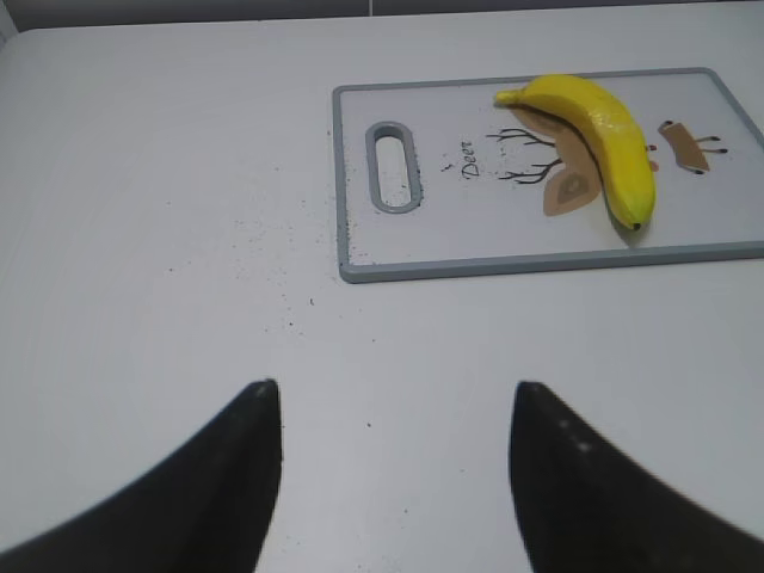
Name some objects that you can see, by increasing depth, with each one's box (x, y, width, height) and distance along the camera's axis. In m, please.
1. gray cutting board: [333, 68, 431, 214]; 0.440 m
2. yellow banana: [495, 75, 160, 155]; 0.445 m

